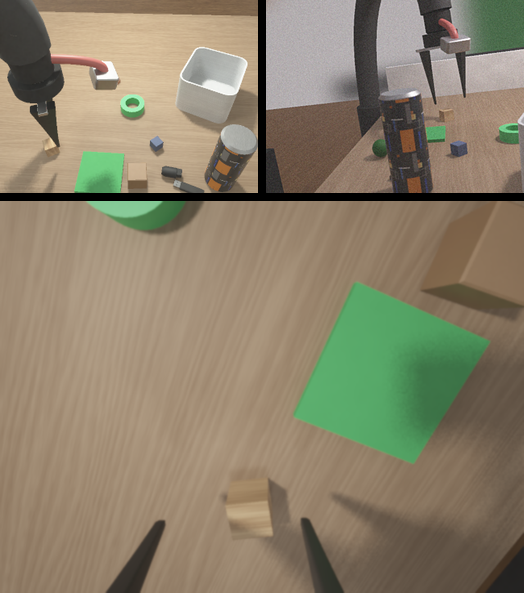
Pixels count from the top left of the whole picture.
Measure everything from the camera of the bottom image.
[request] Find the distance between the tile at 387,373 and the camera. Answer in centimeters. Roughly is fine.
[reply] 16
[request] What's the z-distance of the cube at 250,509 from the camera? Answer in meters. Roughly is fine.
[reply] 0.16
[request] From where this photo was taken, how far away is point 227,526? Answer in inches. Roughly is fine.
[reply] 8
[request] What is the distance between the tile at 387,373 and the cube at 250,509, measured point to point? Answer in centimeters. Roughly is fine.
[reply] 11
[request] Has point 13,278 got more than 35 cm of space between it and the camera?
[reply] No.
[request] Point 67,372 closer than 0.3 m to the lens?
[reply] Yes.
